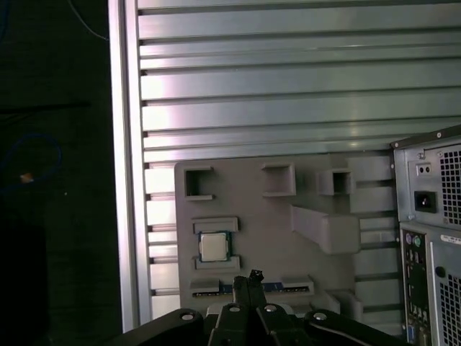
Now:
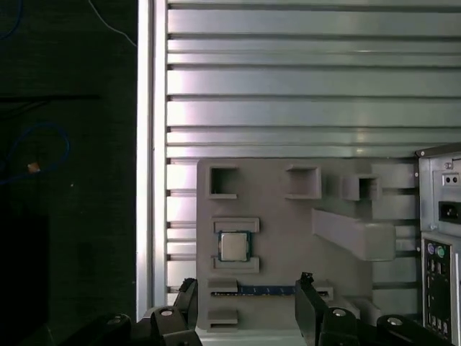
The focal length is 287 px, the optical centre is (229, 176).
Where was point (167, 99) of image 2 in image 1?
[142, 105]
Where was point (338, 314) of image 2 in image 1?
[268, 310]
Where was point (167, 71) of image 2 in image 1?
[140, 77]
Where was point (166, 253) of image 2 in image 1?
[149, 256]
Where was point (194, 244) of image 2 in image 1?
[175, 246]
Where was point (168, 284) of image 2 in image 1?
[152, 287]
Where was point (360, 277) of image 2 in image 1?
[341, 271]
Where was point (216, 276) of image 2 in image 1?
[198, 277]
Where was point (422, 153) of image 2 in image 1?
[396, 144]
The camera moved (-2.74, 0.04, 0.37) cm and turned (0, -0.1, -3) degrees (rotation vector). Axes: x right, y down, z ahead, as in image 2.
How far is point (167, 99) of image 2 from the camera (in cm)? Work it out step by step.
In image 1: (142, 105)
Lens distortion: small
Corrected for the turn = (142, 105) rotated by (0, 0.1, 3) degrees = (146, 101)
Parallax in x = 146 - 167 = -21 px
Pixels from centre = 146 - 229 = -83 px
Depth = (focal length × move right - pixels from centre × move ahead) / parallax = (287 × (-2.74) - (-83) × 0.37) / (-21) = (-786.38 - (-30.71)) / (-21) = -755.67 / (-21) = 36.0 cm
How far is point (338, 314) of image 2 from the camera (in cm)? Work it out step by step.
In image 1: (268, 310)
Lens distortion: small
Corrected for the turn = (268, 310) rotated by (0, 0.1, 3) degrees = (261, 312)
Parallax in x = 261 - 338 = -77 px
Pixels from centre = 261 - 229 = 32 px
Depth = (focal length × move right - pixels from centre × move ahead) / parallax = (287 × (-2.74) - 32 × 0.37) / (-77) = (-786.38 - 11.84) / (-77) = -798.22 / (-77) = 10.4 cm
